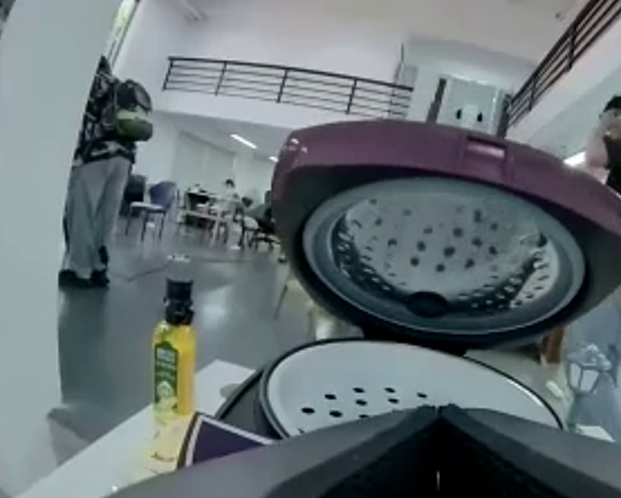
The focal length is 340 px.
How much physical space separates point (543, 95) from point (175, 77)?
7527 millimetres

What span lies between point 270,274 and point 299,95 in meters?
4.318

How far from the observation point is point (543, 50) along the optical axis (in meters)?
5.071

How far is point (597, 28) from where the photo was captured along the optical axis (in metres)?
2.162

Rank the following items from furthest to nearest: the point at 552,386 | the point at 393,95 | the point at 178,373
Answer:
the point at 393,95 > the point at 552,386 > the point at 178,373

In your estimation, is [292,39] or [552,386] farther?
[292,39]

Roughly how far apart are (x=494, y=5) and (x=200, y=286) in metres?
7.295

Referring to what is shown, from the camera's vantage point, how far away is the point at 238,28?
277.02 inches

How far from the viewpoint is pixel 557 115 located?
2764 millimetres

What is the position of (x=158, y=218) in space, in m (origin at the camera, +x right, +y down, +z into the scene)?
(-2.318, -0.439, 5.298)

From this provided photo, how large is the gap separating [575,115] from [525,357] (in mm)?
2571

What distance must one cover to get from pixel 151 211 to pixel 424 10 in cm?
624.1

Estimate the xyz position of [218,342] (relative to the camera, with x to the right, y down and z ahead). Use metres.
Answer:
(-0.553, 0.540, 2.061)

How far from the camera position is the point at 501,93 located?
20.167ft

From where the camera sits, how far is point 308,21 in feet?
21.552

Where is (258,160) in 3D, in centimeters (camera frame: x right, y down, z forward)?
(-135.6, -221.7, 879.3)

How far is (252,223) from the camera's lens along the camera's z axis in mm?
6098

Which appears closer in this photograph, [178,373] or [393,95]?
[178,373]

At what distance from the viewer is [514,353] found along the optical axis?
235.2 centimetres

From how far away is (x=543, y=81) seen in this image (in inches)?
144.86

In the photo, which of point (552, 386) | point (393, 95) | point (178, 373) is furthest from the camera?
point (393, 95)

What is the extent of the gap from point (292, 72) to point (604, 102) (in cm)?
593.3
